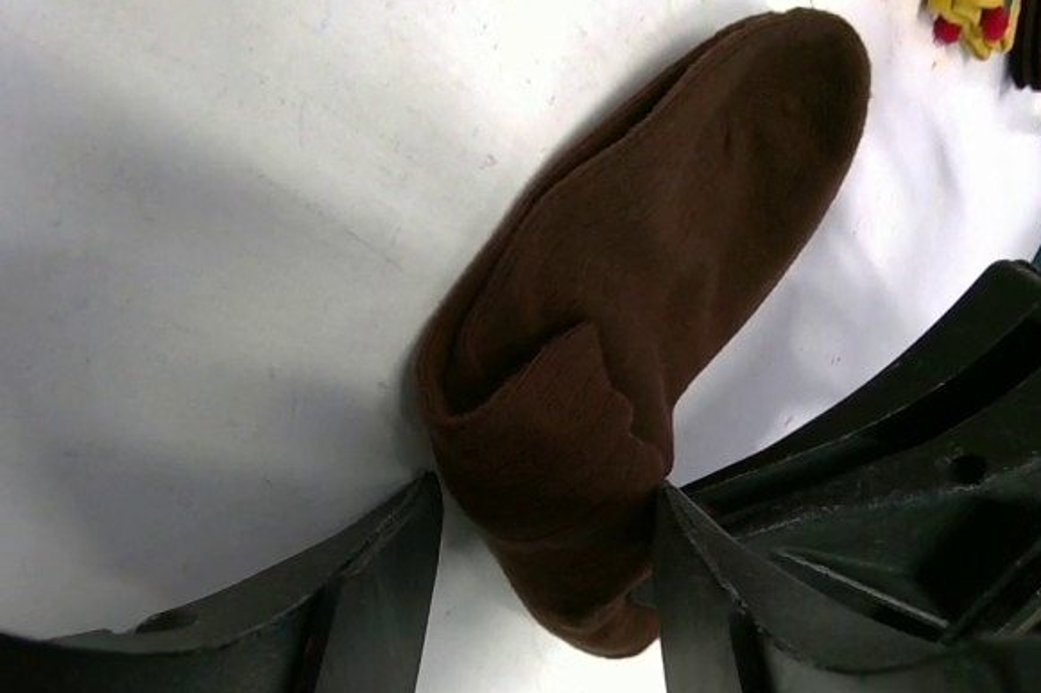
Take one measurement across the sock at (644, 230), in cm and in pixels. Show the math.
True size ≈ 14.0 cm
Edge pixels: (504, 571), (729, 25)
Apparent size = √((729 − 504)² + (571 − 25)²) = 591 px
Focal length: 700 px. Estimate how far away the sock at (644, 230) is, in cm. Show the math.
Depth = focal length × true size ÷ apparent size = 700 × 14.0 ÷ 591 = 16.6 cm
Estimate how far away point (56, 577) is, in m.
0.105
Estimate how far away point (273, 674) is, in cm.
6.8
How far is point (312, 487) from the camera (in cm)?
13.2
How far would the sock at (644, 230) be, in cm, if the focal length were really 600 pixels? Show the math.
Depth = focal length × true size ÷ apparent size = 600 × 14.0 ÷ 591 = 14.2 cm
